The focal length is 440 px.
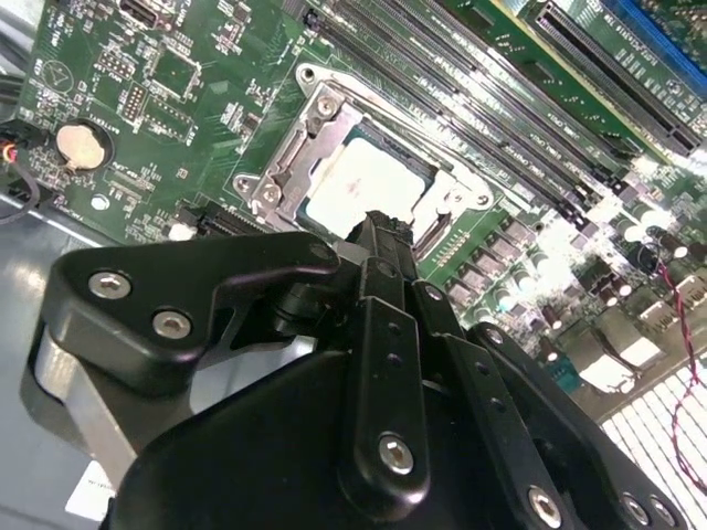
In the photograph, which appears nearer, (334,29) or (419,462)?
(419,462)

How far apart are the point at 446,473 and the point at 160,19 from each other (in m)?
0.18

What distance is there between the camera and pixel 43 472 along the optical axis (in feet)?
0.91

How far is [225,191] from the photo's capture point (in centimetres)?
20.1

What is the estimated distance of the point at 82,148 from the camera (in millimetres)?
186

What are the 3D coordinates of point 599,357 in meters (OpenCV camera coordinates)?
(0.121, 0.046, 0.212)

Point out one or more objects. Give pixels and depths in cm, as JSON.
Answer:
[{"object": "chip", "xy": [365, 186], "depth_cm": 19.0}]

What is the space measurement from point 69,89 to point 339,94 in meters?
0.11

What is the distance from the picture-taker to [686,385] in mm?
196

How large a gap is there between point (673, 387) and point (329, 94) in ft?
0.67

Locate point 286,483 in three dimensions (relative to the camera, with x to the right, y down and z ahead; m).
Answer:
(-0.009, 0.030, 0.059)

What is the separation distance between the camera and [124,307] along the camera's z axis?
0.07 meters

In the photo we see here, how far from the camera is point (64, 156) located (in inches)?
7.40

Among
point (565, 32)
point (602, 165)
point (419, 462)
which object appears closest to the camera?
point (419, 462)

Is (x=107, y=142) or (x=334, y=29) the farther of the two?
(x=107, y=142)

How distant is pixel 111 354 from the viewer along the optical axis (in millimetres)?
65

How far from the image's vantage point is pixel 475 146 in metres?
0.19
